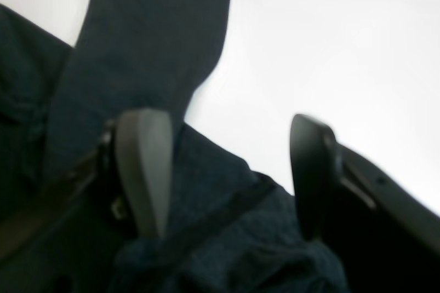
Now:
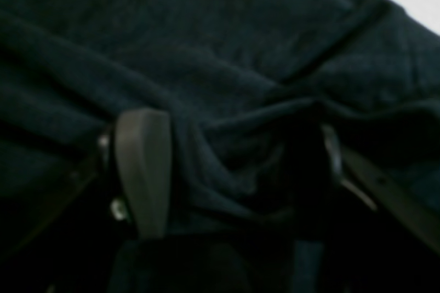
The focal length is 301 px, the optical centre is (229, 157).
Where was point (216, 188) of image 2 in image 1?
[175, 278]
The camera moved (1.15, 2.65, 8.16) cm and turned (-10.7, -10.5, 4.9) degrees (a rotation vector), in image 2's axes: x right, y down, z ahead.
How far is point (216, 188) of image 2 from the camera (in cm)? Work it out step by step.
Match in image 1: (175, 278)
Lens distortion: small
With the camera's turn undone = (175, 278) rotated by (10.7, 10.5, -4.9) degrees = (240, 217)
Disparity in y = 217 - 188 = 29 px
Pixels from centre = 217 - 157 = 60 px
Depth = (focal length * move down - pixels from centre * move ahead) / disparity = (301 * 2.65 - 60 * 8.16) / 29 = (797.65 - 489.6) / 29 = 308.05 / 29 = 10.6 cm
